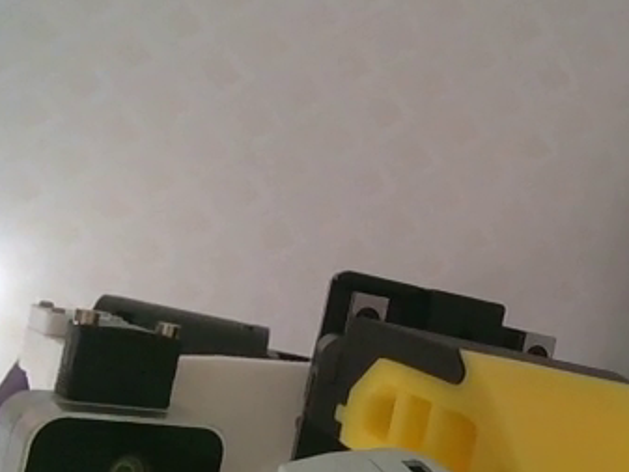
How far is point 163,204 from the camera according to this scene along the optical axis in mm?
688

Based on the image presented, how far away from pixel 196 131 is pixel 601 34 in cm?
38.5

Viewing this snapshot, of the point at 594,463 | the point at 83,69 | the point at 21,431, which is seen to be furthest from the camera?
the point at 83,69

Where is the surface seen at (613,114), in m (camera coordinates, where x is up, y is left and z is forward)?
(0.119, -0.290, 0.693)

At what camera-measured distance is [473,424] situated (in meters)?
0.102

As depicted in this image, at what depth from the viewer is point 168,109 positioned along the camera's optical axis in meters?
0.671

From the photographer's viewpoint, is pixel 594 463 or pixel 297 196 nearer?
pixel 594 463

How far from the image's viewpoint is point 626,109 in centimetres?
69.2

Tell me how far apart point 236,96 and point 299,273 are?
17.1 cm

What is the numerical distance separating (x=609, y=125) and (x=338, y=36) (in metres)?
0.274

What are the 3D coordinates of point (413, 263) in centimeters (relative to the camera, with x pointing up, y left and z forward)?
(-2.8, -9.7, 71.1)

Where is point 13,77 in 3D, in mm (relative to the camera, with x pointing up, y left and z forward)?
(130, 248, 661)

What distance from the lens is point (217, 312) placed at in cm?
71.1

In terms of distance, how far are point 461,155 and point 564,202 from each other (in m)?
0.116

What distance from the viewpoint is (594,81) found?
68.6cm

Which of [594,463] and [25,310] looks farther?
[25,310]

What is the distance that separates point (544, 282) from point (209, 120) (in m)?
0.359

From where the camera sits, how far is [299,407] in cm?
16.8

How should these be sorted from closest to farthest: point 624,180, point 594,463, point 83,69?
point 594,463 < point 83,69 < point 624,180

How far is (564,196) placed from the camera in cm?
70.7

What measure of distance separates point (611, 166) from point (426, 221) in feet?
0.636

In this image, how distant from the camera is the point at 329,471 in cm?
9.2

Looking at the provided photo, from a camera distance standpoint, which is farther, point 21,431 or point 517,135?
point 517,135
